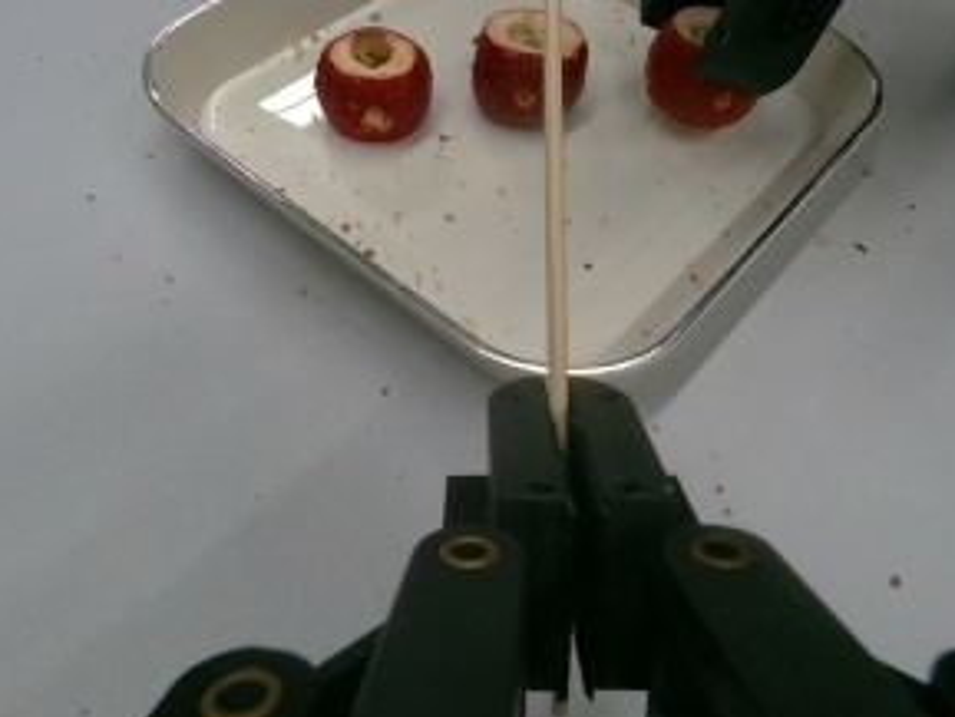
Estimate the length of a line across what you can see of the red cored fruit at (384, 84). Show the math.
Real size ≈ 2.9 cm
Opposite edges: (315, 84), (431, 84)
Size in pixels = 431 - 315 = 116 px
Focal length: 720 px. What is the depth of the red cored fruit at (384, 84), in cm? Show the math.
Distance from the camera = focal length * real size / size in pixels = 720 * 2.9 / 116 = 18.0 cm
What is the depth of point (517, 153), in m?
0.187
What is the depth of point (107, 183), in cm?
17.8
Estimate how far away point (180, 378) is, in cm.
15.1
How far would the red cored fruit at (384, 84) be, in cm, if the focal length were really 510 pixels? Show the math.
Distance from the camera = focal length * real size / size in pixels = 510 * 2.9 / 116 = 12.8 cm
